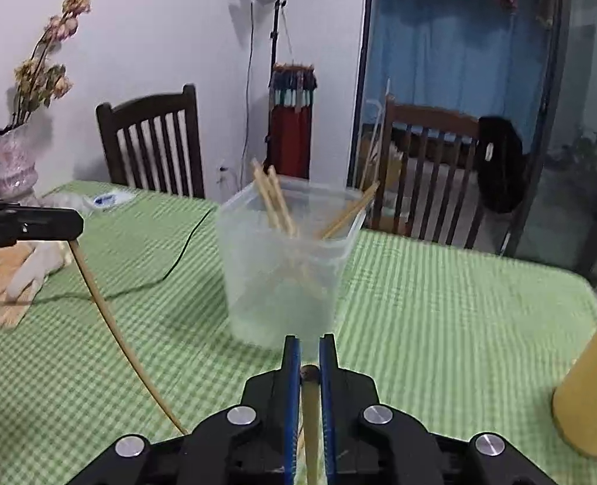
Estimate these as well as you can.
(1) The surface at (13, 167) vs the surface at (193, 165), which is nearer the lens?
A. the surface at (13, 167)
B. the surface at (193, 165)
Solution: A.
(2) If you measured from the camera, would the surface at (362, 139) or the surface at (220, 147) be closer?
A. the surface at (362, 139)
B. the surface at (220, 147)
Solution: B.
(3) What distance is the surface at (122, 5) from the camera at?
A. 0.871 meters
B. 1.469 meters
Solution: A.
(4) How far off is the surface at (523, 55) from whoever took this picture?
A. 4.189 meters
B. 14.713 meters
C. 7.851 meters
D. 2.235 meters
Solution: D.
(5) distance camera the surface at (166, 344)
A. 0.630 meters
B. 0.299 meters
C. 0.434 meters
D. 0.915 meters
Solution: C.
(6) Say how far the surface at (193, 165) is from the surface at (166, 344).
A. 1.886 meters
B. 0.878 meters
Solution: B.
